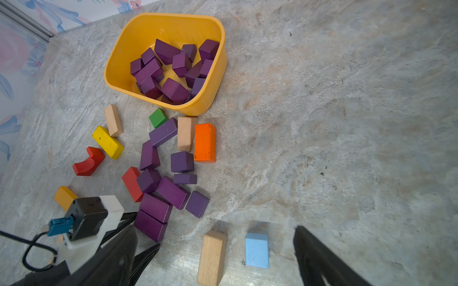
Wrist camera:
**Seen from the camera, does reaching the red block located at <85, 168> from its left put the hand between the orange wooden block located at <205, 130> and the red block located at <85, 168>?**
no

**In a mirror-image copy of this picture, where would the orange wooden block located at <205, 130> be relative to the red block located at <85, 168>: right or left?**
left

